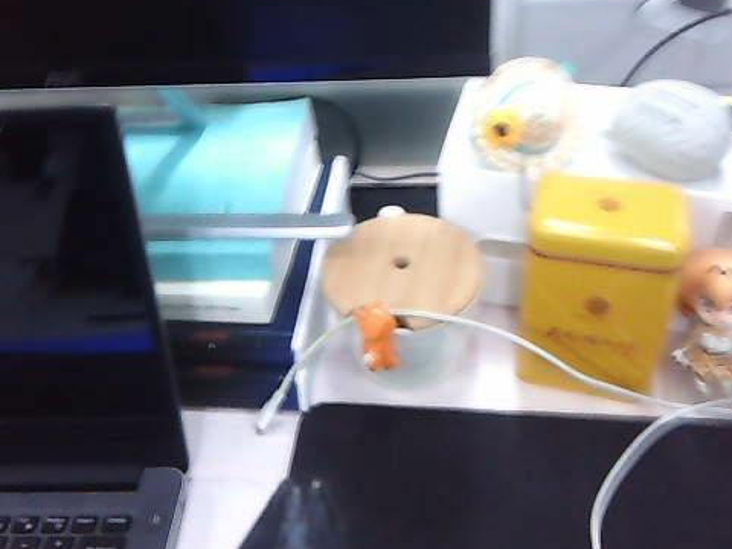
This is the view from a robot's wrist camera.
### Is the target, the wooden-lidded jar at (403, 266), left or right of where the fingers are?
Going by the photo, right.

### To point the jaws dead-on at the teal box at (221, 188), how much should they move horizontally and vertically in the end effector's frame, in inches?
The in-plane displacement from the gripper axis to the teal box at (221, 188) amounts to 4.1 in left and 5.9 in down.

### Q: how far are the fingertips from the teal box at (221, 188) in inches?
15.8 in.

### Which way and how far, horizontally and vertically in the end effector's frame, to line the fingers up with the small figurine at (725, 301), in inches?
To line the gripper up with the small figurine at (725, 301) in its own frame, it should move 8.1 in right and 6.5 in down.

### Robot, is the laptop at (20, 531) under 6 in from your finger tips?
No.

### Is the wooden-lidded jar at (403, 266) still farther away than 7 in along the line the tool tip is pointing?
Yes.

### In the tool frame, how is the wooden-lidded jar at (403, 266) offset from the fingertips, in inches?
It's 0.9 in right, 6.9 in down and 12.0 in forward.

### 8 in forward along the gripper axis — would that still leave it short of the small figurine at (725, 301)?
Yes.

